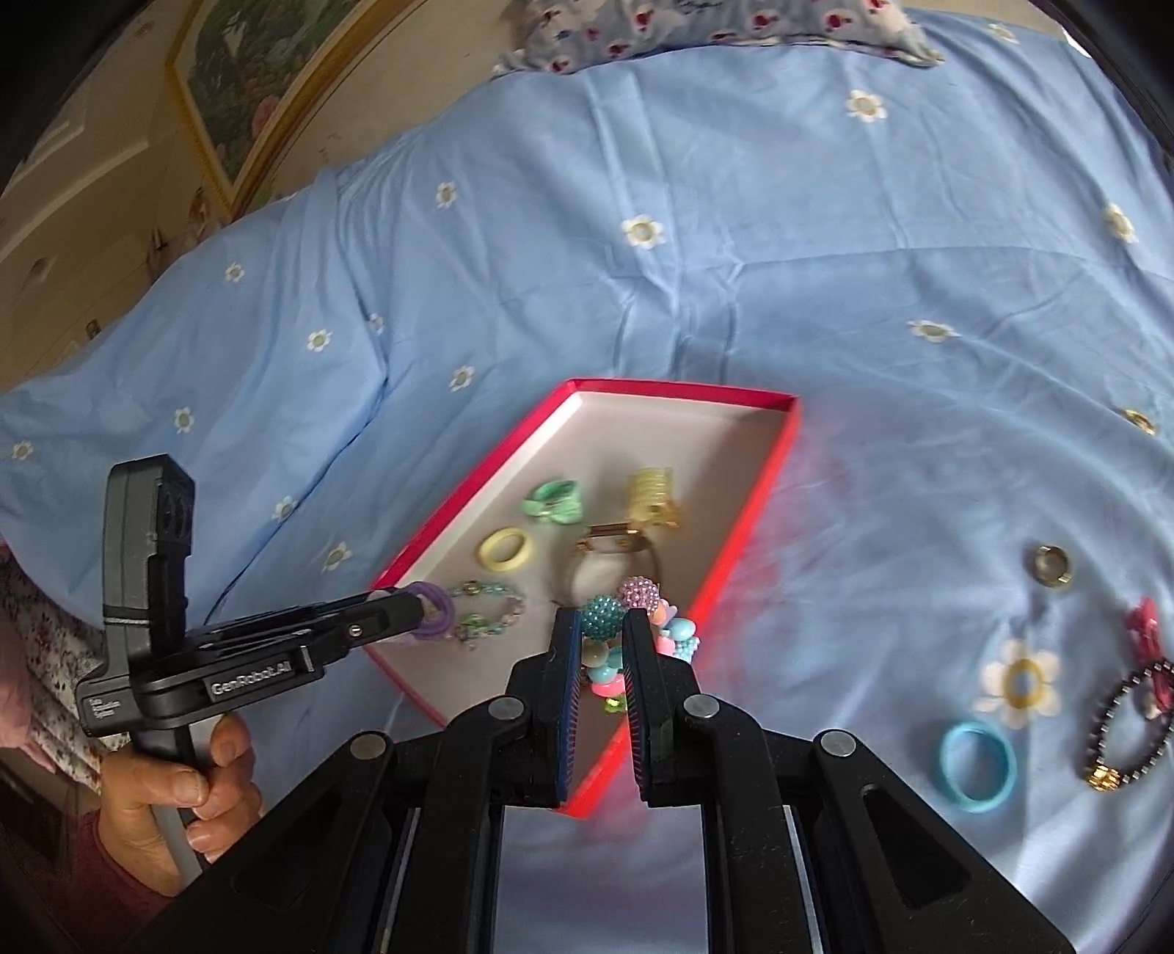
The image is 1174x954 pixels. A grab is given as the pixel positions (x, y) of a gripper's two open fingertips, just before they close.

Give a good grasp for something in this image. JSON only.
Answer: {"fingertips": [[520, 532], [594, 483]]}

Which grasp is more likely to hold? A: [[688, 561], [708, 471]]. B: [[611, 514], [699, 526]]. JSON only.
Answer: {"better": "B", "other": "misses"}

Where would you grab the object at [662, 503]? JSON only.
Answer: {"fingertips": [[566, 554], [694, 487]]}

